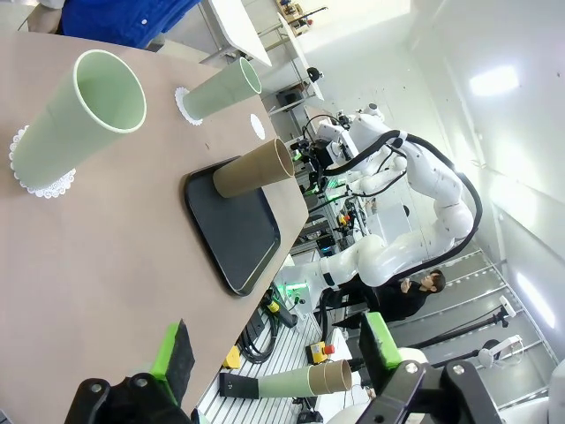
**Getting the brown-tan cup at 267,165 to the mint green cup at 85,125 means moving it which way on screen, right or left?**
Left

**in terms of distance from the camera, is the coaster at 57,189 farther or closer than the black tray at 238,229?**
Closer

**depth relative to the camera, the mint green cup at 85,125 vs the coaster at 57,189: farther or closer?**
Closer

